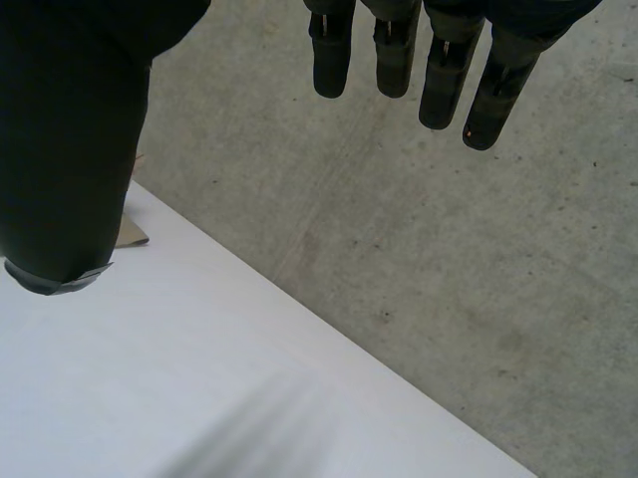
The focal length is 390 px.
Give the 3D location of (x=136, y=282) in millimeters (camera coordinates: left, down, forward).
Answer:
(230, 60, 501)

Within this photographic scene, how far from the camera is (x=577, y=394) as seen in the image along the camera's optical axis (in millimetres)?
586

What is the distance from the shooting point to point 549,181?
1.926 feet

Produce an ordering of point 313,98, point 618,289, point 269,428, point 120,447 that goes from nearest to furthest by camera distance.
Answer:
point 120,447
point 269,428
point 618,289
point 313,98

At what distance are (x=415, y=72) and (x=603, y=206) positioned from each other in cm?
35.1

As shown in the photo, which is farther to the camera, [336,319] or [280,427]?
[336,319]

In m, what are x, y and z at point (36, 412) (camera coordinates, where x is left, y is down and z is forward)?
(0.205, 0.130, 0.286)

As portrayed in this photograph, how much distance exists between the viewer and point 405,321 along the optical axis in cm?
67.1

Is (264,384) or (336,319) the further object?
(336,319)

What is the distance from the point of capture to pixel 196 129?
800 millimetres

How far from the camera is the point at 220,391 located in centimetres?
40.4

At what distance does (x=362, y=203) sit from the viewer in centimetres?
68.8

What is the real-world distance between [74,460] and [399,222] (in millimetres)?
535

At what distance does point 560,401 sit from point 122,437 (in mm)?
608

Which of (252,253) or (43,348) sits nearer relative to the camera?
(43,348)

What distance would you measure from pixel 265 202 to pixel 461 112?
14.83 inches

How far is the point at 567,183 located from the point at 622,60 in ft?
0.599

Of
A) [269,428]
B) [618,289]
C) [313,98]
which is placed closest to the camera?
[269,428]

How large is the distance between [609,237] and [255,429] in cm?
55.1

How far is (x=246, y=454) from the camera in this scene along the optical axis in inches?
13.79

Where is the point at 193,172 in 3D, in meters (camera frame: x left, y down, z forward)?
(0.250, -0.129, 0.806)

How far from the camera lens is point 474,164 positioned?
62.3 cm

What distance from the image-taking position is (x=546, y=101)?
58.4 centimetres
